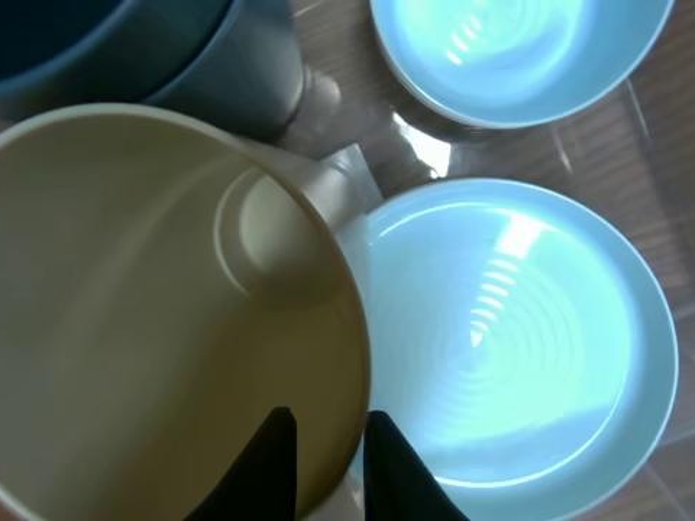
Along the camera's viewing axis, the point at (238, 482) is 63 mm out.
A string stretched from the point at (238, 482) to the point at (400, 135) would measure 229 mm.
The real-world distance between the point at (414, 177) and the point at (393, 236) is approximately 39 mm.
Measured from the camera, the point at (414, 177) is 268 mm away.
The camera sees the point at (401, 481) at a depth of 65 mm.
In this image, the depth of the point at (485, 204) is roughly 243 mm.
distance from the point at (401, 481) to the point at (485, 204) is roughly 199 mm
